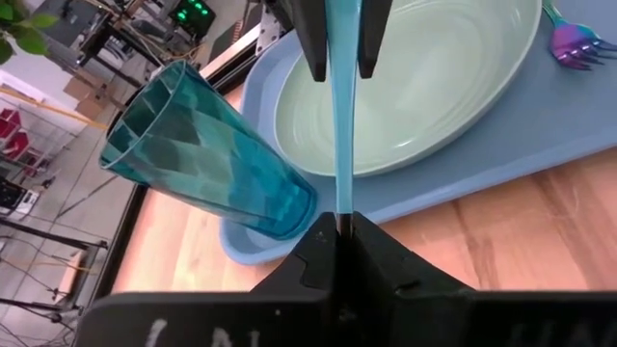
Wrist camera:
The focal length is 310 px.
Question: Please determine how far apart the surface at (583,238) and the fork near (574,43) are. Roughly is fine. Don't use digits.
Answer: Thirteen centimetres.

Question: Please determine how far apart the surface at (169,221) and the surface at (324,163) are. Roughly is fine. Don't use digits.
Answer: Thirty centimetres.

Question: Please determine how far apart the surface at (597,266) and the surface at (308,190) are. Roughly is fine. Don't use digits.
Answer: Twenty centimetres.

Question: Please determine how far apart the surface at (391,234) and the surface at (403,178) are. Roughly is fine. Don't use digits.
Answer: Five centimetres.

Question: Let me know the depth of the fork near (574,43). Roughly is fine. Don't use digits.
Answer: Twenty-one centimetres.

